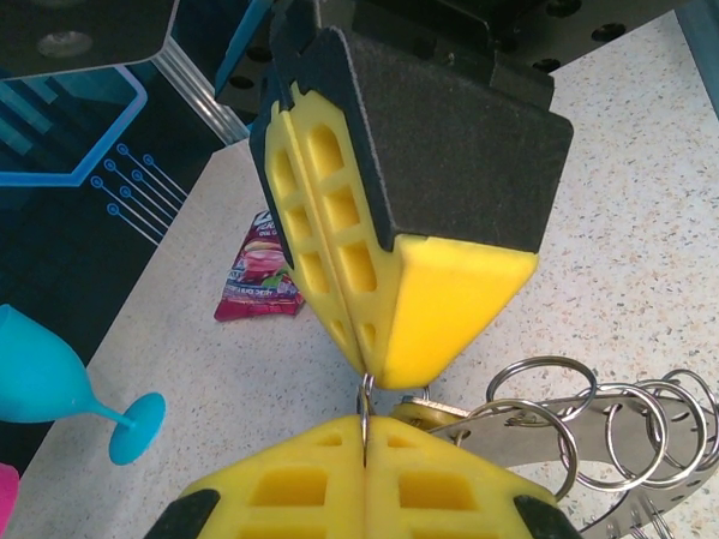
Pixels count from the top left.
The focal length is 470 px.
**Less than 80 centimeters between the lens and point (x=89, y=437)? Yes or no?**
Yes.

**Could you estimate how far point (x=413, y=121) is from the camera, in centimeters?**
8.0 centimeters.

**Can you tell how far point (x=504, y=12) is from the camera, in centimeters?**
9.6 centimeters.

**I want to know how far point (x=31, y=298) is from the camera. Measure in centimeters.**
57.2 centimeters.

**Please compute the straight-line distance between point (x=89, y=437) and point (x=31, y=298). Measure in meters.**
0.196 meters.

